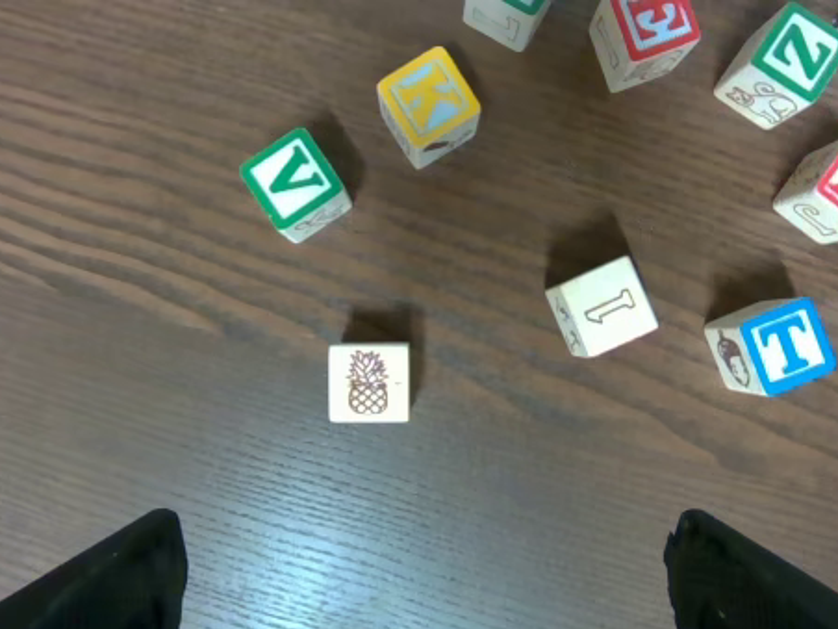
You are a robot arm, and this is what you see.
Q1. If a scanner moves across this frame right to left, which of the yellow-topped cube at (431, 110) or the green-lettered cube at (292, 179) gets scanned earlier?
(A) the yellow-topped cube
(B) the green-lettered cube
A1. A

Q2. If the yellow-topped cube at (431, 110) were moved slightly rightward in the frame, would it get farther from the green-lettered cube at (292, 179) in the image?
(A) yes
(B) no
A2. A

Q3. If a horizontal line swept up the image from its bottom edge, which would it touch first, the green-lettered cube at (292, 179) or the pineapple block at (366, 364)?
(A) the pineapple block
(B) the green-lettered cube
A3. A

